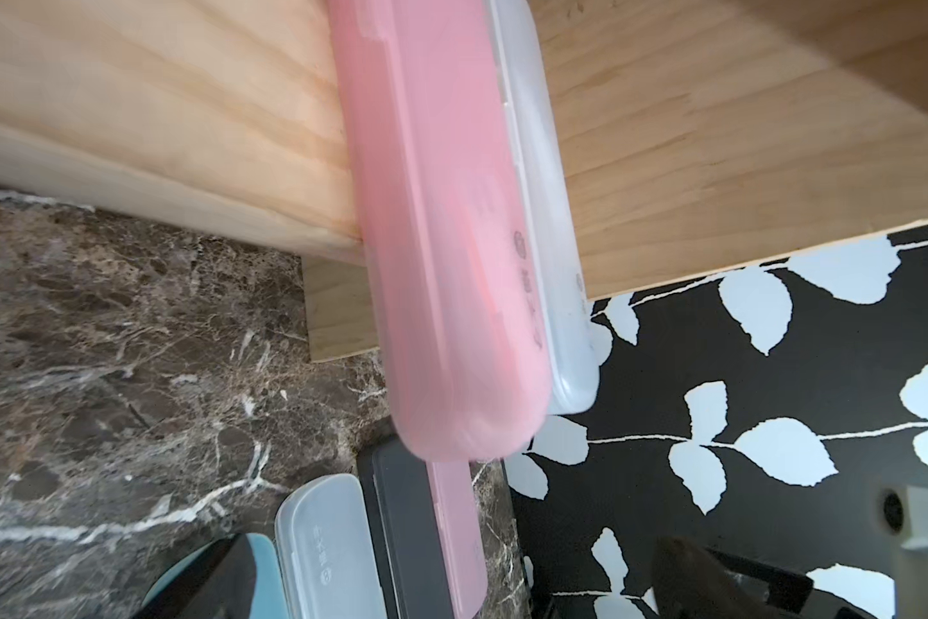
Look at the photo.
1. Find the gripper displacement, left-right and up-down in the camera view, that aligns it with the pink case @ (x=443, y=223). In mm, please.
Correction is 4mm to the left and 60mm up.
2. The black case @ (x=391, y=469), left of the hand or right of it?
Looks like left.
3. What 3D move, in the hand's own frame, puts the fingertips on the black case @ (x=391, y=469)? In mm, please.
It's 61mm to the left, 203mm down and 223mm forward in the gripper's frame.
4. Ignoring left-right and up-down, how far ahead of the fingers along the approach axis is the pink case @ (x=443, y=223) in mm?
Around 36mm to go.
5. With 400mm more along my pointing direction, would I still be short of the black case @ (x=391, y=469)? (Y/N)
N.
